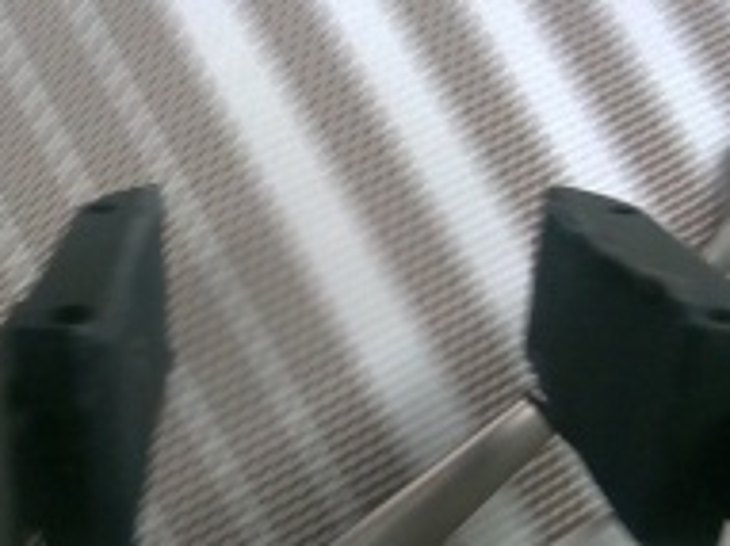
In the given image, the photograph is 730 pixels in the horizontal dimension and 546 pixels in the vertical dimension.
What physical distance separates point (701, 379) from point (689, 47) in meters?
0.09

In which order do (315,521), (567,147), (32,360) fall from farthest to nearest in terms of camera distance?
(567,147)
(315,521)
(32,360)

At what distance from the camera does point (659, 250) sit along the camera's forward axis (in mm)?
94

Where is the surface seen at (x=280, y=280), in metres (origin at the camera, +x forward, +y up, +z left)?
(0.127, -0.001, 0.013)

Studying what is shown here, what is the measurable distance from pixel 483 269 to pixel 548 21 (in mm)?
46

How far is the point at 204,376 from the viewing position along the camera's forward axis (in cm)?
12.1

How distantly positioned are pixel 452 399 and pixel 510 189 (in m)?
0.04

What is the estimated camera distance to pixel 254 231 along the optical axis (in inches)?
5.04

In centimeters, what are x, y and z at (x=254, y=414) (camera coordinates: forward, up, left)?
(12.2, -2.1, 1.7)

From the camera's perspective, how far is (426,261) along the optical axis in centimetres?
13.3

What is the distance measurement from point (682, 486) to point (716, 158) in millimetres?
80

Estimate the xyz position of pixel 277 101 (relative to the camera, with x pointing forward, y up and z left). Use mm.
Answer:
(134, 27, 14)

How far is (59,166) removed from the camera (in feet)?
0.41

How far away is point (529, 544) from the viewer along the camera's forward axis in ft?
0.42

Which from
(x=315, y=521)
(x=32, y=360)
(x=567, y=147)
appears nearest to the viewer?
(x=32, y=360)

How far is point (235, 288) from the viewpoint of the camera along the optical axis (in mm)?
125

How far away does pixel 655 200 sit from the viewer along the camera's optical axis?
0.472 feet

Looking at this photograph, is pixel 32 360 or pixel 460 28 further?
pixel 460 28

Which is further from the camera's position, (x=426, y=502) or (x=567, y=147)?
(x=567, y=147)

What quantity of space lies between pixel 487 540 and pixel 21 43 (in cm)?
10.5

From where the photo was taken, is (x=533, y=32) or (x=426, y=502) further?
(x=533, y=32)

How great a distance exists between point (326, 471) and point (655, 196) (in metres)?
0.07

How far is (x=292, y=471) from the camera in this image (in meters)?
0.12
